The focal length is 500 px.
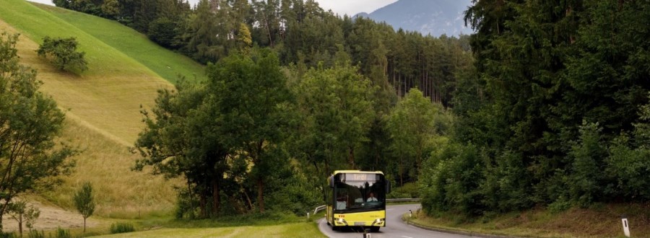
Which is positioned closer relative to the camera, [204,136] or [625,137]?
[625,137]

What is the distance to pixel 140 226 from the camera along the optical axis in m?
36.1

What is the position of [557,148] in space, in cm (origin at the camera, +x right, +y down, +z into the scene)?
(968, 125, 2094)

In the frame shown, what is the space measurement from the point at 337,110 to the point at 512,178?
3037 cm

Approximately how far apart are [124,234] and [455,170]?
1780 centimetres

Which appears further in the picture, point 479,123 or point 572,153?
point 479,123

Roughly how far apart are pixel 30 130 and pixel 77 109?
39325 mm

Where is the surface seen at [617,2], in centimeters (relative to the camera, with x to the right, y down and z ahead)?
(1043, -416, 1792)

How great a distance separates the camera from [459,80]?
36594 millimetres

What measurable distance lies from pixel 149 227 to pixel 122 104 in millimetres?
44608

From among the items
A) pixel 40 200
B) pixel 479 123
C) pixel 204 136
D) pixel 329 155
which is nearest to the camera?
pixel 479 123

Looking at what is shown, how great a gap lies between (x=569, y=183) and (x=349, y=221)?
9956 mm

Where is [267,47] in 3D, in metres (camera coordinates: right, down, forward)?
(-4.34, -5.38, 38.00)

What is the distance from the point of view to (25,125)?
29344mm

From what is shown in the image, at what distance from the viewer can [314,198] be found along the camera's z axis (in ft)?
151

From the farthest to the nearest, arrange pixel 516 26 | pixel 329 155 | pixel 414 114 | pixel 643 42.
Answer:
pixel 414 114 > pixel 329 155 > pixel 516 26 > pixel 643 42

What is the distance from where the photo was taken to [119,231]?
30.9m

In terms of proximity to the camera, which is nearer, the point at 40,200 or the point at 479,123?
the point at 479,123

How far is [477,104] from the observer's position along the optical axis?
34.2 meters

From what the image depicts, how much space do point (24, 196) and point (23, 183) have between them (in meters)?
9.47

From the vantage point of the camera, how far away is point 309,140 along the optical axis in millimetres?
49594

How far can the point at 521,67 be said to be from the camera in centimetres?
2194

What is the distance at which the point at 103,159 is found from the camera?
53562mm
